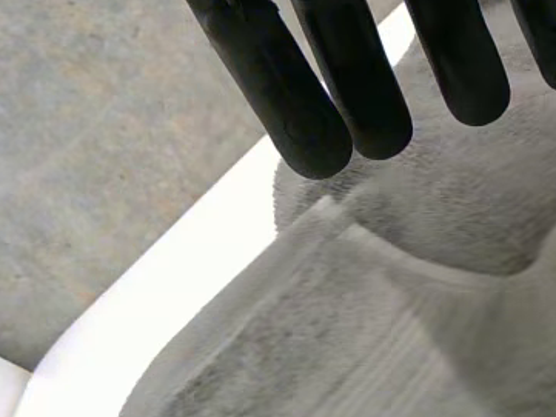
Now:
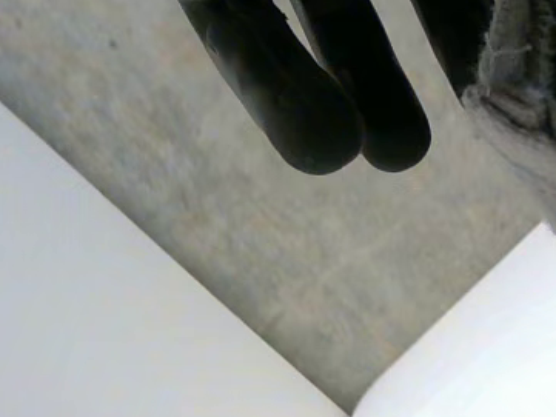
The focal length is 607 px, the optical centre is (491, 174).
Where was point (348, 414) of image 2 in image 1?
[28, 370]
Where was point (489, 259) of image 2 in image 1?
[204, 178]
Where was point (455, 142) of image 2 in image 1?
[143, 38]
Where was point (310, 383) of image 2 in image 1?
out of view
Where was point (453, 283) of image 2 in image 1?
[160, 209]
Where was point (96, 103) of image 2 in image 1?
out of view
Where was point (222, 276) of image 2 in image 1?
out of view
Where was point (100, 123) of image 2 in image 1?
out of view
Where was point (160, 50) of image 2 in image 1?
out of view
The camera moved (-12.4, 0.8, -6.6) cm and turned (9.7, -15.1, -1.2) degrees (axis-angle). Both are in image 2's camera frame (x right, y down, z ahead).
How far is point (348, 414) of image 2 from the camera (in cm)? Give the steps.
Same point in image 1: (28, 370)
Lens distortion: too large to triangulate
Estimated depth: about 71.6 cm
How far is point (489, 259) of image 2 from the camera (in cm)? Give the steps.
Same point in image 1: (204, 178)
Lens distortion: small
Without the rotation = (204, 178) rotated by (-9.7, 15.1, 1.2) degrees = (378, 274)
Shift in x = 378 - 489 = -111 px
Pixels from centre = 378 - 491 = -113 px
Depth = (focal length * move right - pixels from centre * move ahead) / shift = (607 * (-12.4) - (-113) * (-6.6)) / (-111) = (-7526.8 - 745.8) / (-111) = -8272.6 / (-111) = 74.5 cm
